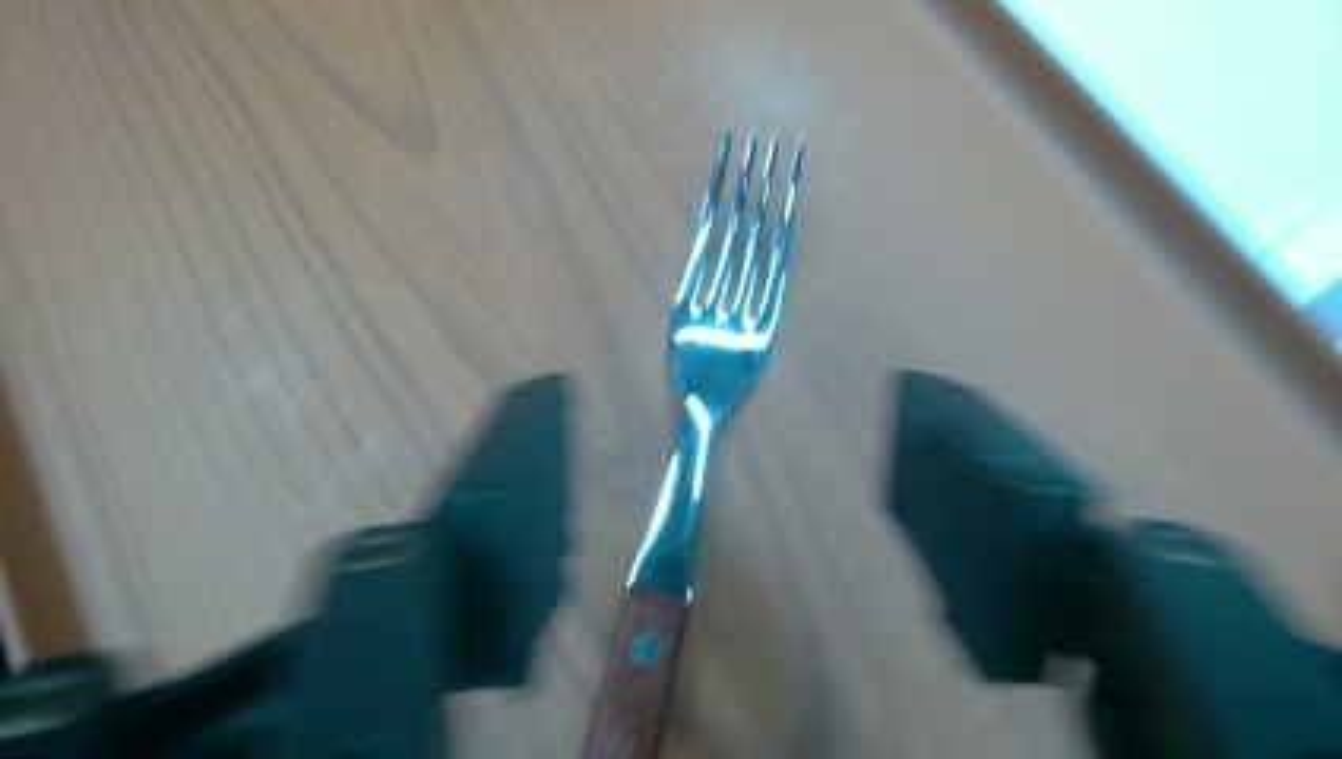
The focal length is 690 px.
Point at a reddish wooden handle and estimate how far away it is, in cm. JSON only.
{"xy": [631, 709], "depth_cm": 13.8}
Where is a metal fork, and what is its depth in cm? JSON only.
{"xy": [729, 302], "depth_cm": 16.8}
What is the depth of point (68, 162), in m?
0.178
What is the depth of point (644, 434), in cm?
15.8
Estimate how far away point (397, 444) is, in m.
0.157
